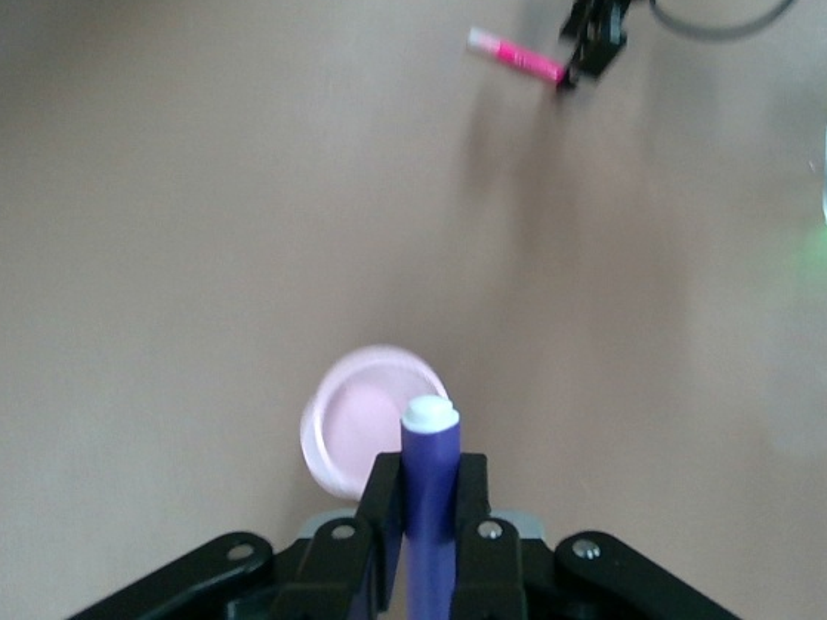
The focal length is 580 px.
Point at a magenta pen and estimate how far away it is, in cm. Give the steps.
Location: (481, 42)
Endpoints: (467, 36), (563, 75)
Size in the image = √((563 - 467)² + (75 - 36)²) = 104 px
Actual size ≈ 11.8 cm
Depth = focal length × actual size / size in the image = 580 × 11.8 / 104 = 65.8 cm
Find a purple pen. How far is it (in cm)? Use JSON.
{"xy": [428, 420], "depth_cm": 14.7}
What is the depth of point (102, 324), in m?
0.408
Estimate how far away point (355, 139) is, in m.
0.534
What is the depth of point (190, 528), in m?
0.389
